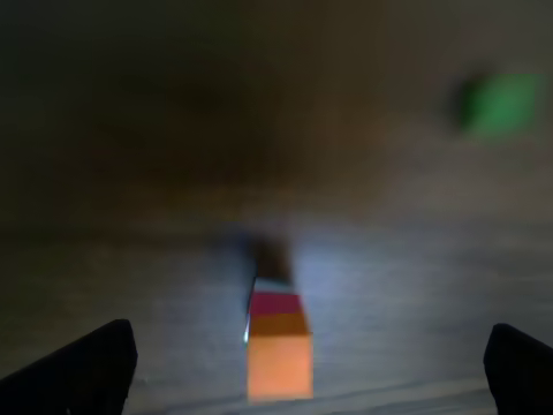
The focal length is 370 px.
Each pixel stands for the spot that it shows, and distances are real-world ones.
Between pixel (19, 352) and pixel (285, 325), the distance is 7 in.
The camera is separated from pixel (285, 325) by 6 in.
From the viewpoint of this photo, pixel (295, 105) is 9 in away.
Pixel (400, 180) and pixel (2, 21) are 9 in apart.
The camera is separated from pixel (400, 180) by 9 in.
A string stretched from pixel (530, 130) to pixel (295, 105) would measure 6 in.
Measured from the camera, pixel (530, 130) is 9 in away.
